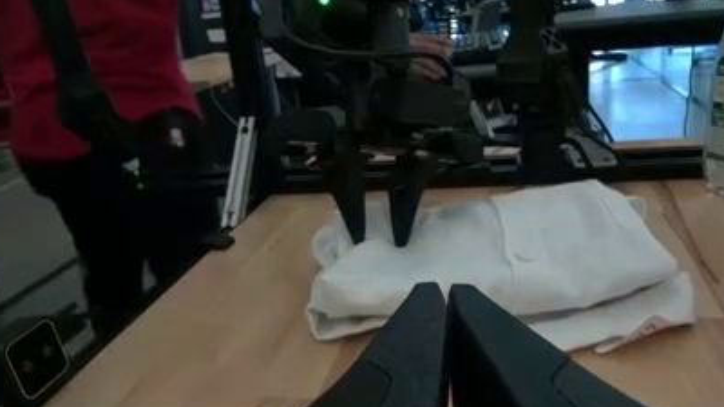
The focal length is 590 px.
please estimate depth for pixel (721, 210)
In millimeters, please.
583 millimeters
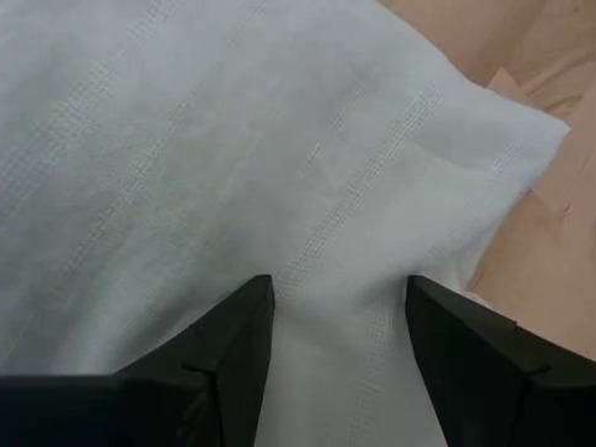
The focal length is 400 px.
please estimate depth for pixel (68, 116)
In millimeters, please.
93 millimeters
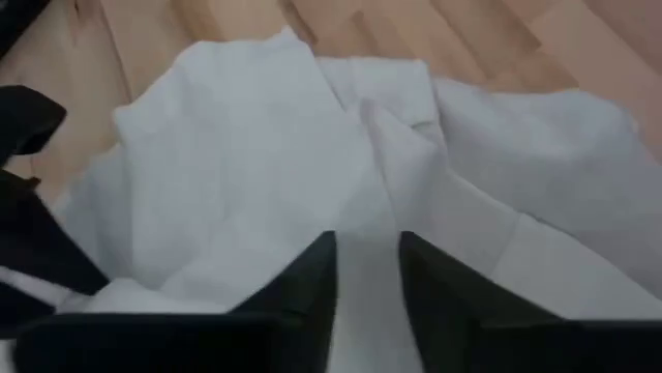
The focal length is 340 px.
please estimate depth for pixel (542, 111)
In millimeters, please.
151 millimeters
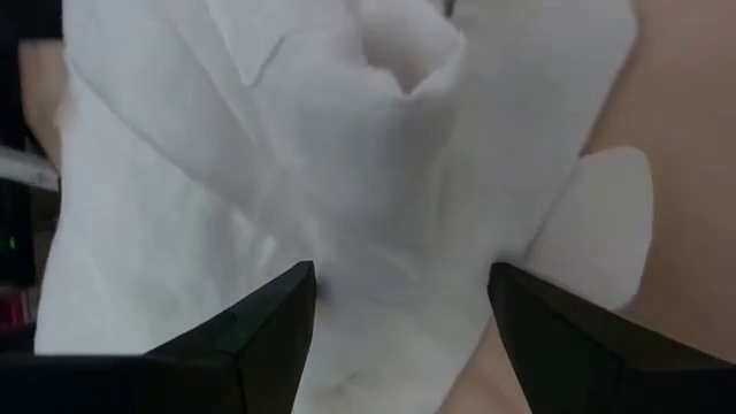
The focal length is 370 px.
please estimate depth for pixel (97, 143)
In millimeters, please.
153 millimeters
